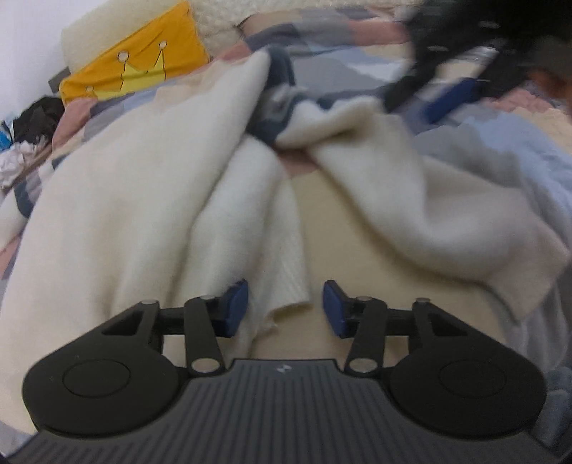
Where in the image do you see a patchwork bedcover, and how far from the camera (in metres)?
(507,143), 0.242 metres

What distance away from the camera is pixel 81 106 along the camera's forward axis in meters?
0.673

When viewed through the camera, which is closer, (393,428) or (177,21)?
(393,428)

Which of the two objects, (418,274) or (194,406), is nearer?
(194,406)

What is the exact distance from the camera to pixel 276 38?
737 mm

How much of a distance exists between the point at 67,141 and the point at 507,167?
1.089m

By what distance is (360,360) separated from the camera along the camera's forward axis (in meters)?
0.063

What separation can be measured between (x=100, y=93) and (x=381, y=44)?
1.053 metres

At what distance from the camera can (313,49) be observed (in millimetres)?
726

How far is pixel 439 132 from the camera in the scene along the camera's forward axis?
26.8cm

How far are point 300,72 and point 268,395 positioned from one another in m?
0.650

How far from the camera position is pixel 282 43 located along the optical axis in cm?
73.3

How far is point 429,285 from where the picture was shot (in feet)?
0.455

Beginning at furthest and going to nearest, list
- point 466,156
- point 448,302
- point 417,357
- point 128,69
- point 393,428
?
point 128,69
point 466,156
point 448,302
point 417,357
point 393,428

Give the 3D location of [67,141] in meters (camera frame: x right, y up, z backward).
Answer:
(-0.743, 0.283, -0.659)

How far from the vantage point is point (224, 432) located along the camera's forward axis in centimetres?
4.0

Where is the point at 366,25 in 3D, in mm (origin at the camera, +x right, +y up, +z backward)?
(285, 702, -727)

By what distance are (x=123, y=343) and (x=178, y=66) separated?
1028 mm

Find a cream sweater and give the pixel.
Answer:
(117, 221)
